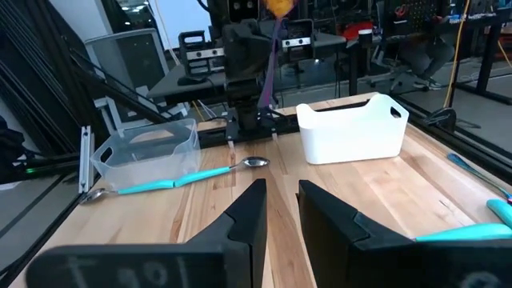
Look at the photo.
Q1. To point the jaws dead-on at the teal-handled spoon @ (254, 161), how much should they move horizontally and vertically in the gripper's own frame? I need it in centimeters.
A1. 2.4 centimeters left / 16.7 centimeters down

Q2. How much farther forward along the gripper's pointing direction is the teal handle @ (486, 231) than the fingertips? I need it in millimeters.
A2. 149 millimeters

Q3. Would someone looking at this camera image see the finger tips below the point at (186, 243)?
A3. no

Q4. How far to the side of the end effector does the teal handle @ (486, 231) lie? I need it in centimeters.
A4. 25.2 centimeters right

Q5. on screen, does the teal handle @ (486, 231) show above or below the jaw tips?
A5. below

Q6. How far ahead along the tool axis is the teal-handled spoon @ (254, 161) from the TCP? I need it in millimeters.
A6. 394 millimeters

